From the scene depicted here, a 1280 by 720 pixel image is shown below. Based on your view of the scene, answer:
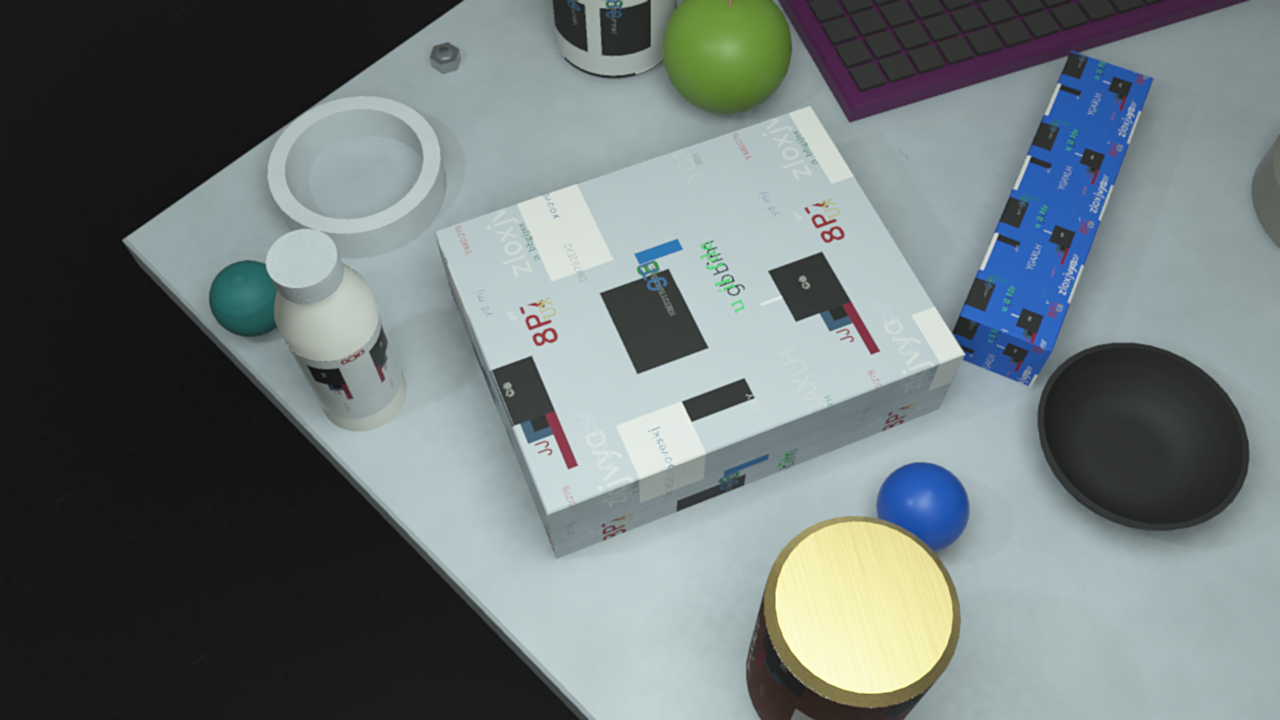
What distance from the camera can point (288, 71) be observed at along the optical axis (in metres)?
1.787

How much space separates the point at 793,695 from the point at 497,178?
350 mm

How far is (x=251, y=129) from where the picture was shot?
1735 millimetres

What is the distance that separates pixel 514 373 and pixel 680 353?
0.078m

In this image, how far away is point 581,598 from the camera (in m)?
0.567

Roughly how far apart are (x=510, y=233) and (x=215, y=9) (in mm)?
1464

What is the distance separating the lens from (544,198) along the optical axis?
23.82 inches

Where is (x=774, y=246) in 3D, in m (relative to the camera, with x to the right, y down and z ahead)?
(0.066, -0.056, 0.590)

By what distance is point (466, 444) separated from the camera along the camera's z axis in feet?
1.986

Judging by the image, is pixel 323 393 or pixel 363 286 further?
pixel 323 393

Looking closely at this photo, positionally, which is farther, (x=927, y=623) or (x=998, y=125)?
(x=998, y=125)

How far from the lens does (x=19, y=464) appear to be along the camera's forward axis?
4.871ft

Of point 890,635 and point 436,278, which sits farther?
point 436,278

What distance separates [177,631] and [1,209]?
2.274 feet

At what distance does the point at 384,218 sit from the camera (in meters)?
0.643

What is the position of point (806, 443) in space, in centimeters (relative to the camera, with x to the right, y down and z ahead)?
(8.0, 4.0, 57.7)

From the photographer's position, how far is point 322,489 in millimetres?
1465
